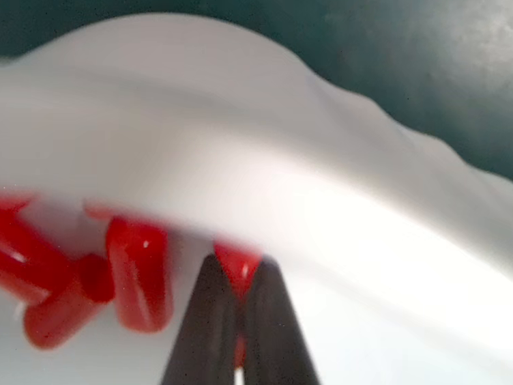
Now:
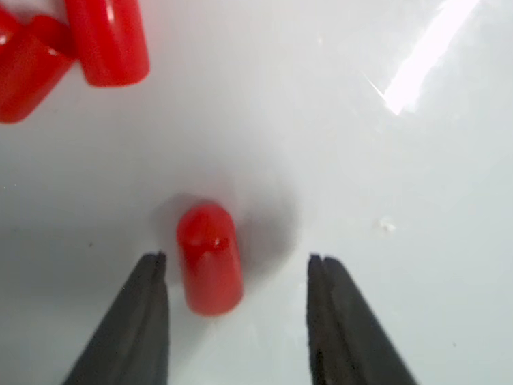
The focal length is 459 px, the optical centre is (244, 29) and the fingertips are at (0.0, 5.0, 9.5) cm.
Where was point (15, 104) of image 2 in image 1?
[54, 334]
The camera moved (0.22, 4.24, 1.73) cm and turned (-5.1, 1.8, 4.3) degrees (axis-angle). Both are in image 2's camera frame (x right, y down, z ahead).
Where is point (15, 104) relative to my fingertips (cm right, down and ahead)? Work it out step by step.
Match in image 1: (54, 334)
Lens distortion: small, but non-square pixels can throw off triangulation
Depth ≈ 8.4 cm
Right of the camera = (x − centre x) × depth / focal length = (15 − 244) × 8.4 / 459 = -4.2 cm
Down from the camera = (y − centre y) × depth / focal length = (104 − 29) × 8.4 / 459 = 1.4 cm
From the fingertips = (right, down, depth) − fingertips = (-4.2, 1.4, 8.4) − (0.0, 5.0, 9.5) = (-4.2, -3.6, -1.1) cm
Would closing now pinch that exact spot? no
